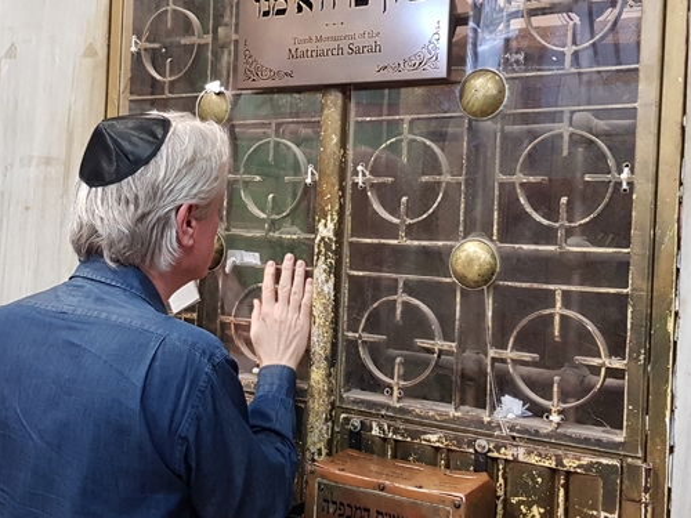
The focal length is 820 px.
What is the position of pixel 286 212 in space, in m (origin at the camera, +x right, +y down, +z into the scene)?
(-0.15, -0.12, 2.10)

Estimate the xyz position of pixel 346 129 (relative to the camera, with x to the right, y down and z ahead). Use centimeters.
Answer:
(0, -32, 201)

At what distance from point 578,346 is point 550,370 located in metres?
0.08

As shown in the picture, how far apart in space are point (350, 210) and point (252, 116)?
39 cm

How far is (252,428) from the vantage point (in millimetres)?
1398

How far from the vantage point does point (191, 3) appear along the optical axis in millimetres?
2250

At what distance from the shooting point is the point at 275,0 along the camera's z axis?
2.06 meters

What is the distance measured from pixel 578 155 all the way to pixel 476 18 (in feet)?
1.29

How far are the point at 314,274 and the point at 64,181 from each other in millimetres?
869

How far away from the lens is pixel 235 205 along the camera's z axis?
2.20 m

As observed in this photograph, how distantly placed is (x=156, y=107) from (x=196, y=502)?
1366 millimetres

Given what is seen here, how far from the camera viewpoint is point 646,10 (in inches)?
64.8

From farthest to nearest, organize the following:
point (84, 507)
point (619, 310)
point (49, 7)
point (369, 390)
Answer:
1. point (49, 7)
2. point (369, 390)
3. point (619, 310)
4. point (84, 507)

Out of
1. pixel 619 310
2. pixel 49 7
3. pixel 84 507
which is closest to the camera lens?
pixel 84 507

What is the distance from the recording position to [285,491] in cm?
132

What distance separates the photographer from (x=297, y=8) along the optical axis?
2.03 metres

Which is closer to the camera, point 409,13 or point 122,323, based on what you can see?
point 122,323

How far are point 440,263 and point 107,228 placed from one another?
0.82 metres

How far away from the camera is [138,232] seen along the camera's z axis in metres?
1.34

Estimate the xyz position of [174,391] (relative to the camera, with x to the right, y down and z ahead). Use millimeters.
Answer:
(-242, 189, 1180)

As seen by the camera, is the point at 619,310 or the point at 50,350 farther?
the point at 619,310

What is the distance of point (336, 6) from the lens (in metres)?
1.97

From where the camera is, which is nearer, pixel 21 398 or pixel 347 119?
pixel 21 398
